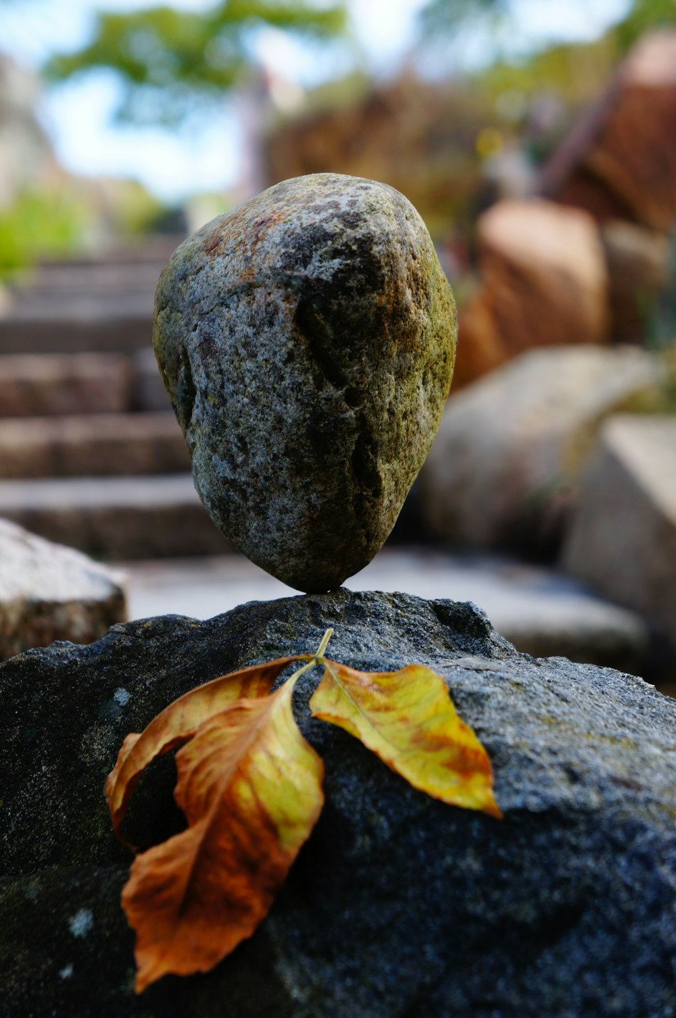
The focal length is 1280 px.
1. Depth reading at the blurred stone slab @ (430, 576)? Roughly is fine. Use a full sentence.
In this image, the depth of the blurred stone slab @ (430, 576) is roughly 1.7 meters.
2. Which sits closer to the camera, the brown stone @ (526, 444) or the orange rock in background @ (533, 286), in this frame? Use a full sentence.
Comparing how far the brown stone @ (526, 444) and the orange rock in background @ (533, 286) are from the camera, the nearer is the brown stone.
